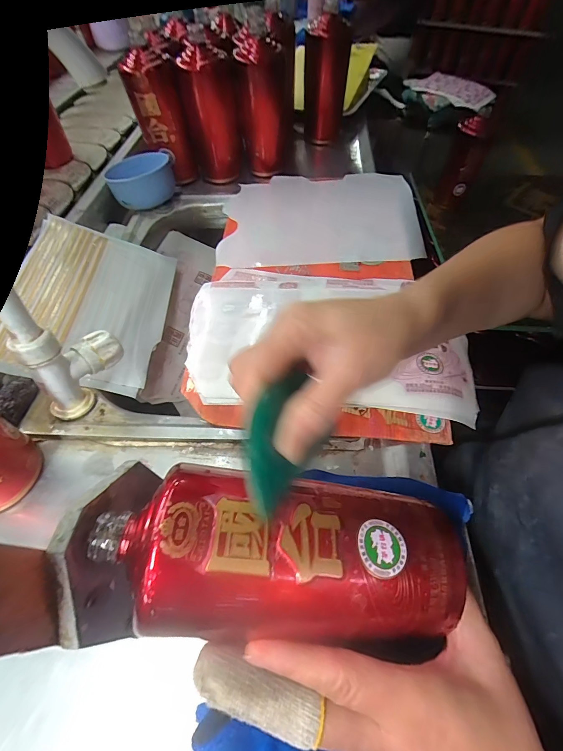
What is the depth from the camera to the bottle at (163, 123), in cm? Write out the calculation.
Opposite edges: (136, 46), (188, 183)
Physical size across the line of sight ≈ 23.4 cm
Size in the image = √((188 − 136)² + (183 − 46)²) = 147 px
Focal length ≈ 320 px
Depth = focal length × physical size ÷ size in the image = 320 × 23.4 ÷ 147 = 50.9 cm
